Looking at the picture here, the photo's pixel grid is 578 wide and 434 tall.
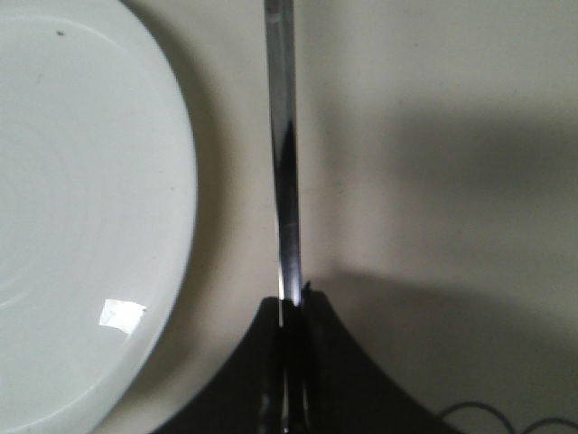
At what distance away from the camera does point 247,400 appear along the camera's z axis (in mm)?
69

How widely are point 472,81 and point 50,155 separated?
0.153 meters

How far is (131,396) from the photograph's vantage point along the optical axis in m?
0.151

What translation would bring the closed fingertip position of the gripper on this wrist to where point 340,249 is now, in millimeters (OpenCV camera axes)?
(15, -18, 28)

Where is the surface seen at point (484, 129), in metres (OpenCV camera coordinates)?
(0.063, -0.024, 0.143)

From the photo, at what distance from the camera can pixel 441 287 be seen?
137 millimetres

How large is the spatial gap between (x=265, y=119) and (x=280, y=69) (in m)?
0.025

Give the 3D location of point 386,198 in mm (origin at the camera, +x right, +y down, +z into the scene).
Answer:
(33, -3, 145)

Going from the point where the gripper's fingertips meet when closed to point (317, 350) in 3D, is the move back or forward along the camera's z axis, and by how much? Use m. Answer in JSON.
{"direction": "back", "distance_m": 0.030}

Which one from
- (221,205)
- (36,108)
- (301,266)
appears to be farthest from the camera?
(36,108)

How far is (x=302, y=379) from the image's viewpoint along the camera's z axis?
12.2 centimetres

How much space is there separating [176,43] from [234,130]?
0.042 m

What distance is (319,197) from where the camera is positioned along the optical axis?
14.8 centimetres

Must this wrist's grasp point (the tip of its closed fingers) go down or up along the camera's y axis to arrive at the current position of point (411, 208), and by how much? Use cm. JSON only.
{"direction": "up", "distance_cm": 3.1}

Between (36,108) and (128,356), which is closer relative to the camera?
(128,356)

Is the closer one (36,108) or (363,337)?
(363,337)

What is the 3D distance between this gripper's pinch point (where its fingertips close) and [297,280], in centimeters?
1.7

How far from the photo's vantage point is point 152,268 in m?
0.151

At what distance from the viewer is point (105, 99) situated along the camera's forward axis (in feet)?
0.551

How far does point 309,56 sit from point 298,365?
102mm

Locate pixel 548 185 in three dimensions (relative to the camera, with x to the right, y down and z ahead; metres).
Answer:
(0.080, -0.006, 0.136)

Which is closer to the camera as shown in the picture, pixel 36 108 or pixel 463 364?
pixel 463 364

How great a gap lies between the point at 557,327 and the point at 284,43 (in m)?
0.115

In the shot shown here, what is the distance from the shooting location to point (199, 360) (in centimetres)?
14.8

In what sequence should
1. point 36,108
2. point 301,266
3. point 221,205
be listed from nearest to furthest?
point 301,266 < point 221,205 < point 36,108

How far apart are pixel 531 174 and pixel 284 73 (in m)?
0.082

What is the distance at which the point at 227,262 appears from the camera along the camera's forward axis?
15.1cm
